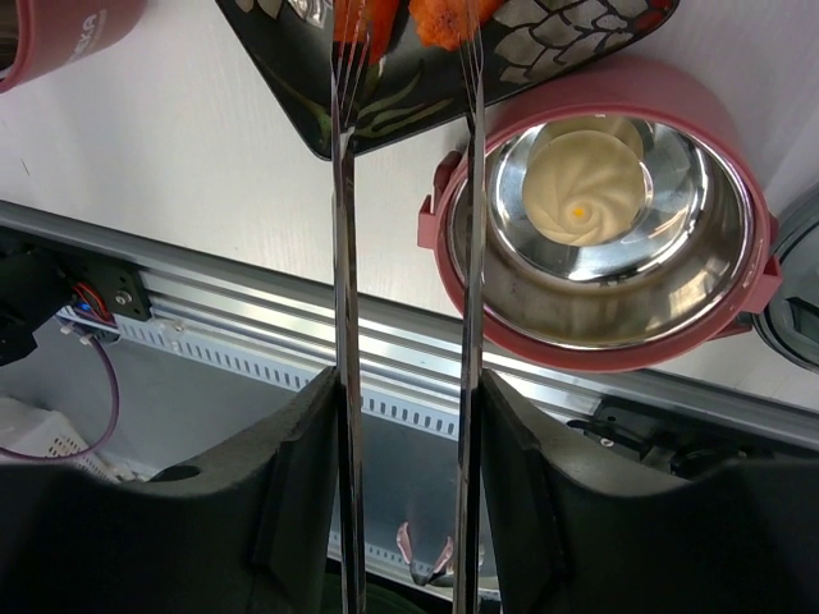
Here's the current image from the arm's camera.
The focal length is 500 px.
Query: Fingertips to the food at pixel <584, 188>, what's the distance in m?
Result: 0.139 meters
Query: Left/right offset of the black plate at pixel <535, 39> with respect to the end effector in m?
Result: 0.055 meters right
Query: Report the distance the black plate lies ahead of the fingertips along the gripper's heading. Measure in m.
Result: 0.151 meters
